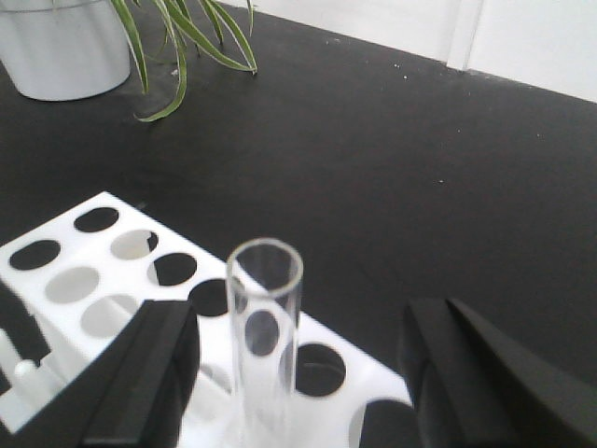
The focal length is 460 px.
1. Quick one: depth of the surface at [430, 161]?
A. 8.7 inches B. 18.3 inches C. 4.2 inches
B. 18.3 inches
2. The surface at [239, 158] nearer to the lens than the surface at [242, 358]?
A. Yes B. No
B. No
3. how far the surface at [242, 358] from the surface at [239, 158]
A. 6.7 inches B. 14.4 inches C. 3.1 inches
B. 14.4 inches
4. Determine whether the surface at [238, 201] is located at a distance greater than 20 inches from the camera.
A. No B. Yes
A. No
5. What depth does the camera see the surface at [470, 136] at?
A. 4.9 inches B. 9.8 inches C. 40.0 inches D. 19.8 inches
D. 19.8 inches
